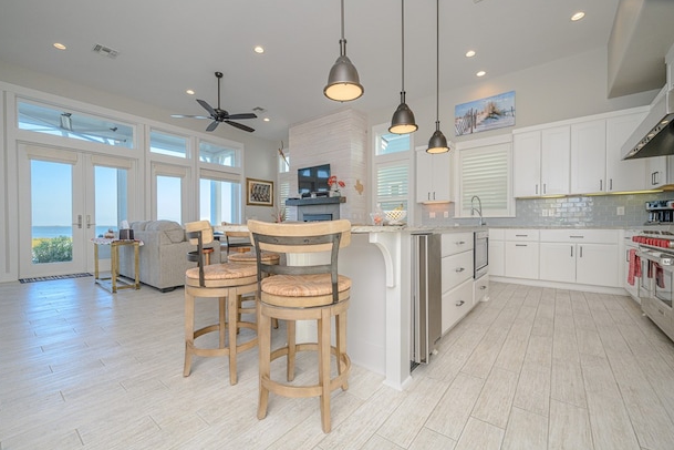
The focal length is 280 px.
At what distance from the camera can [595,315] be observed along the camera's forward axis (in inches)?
106

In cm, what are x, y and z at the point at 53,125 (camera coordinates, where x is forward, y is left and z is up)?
(496, 503, 176)

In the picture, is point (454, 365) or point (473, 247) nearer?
point (454, 365)

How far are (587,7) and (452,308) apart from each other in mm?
3913

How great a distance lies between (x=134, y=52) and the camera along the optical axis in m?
4.22

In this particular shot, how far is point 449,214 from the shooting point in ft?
17.1

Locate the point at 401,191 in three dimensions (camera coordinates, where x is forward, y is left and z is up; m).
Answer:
(5.90, -1.37, 0.72)

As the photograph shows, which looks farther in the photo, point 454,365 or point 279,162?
point 279,162

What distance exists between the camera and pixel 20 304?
10.4 ft

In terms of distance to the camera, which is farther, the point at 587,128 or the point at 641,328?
the point at 587,128

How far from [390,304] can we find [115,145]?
21.5 feet

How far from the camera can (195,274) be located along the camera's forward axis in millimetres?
1588

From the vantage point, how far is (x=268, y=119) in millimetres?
6932

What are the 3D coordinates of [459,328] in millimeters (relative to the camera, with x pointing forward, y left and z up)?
(2399, -1073, -903)

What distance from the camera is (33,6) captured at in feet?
10.8

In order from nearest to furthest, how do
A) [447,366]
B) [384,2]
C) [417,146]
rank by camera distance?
1. [447,366]
2. [384,2]
3. [417,146]

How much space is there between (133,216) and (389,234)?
6260mm

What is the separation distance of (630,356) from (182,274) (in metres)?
4.59

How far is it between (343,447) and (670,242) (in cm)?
273

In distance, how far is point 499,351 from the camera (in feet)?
6.34

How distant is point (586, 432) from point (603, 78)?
4.83m

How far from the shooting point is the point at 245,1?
10.7ft

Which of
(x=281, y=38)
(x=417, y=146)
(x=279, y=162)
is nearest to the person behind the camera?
(x=281, y=38)
